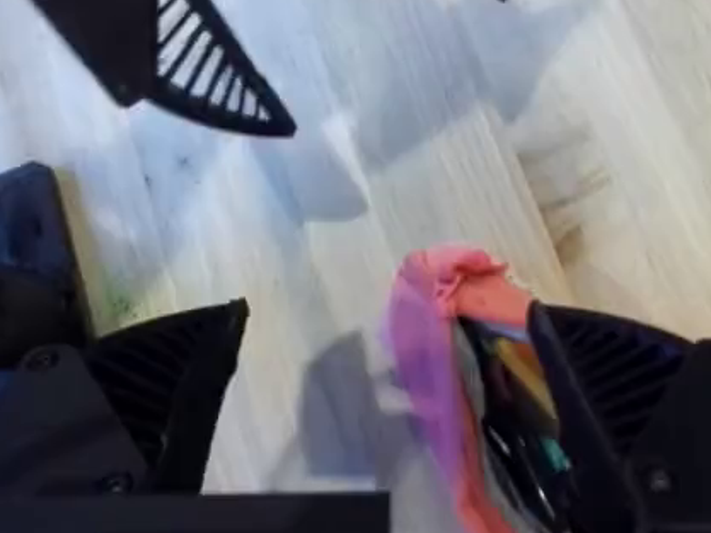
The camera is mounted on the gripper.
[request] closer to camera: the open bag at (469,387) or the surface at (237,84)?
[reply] the surface at (237,84)
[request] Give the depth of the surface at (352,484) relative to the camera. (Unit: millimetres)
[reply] roughly 367 mm
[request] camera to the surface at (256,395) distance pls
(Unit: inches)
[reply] roughly 15.2 in
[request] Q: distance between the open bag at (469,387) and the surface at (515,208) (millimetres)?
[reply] roughly 123 mm
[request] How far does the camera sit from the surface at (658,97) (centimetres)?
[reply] roughly 36.1 cm
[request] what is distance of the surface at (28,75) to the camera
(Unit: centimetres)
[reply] roughly 44.8 cm
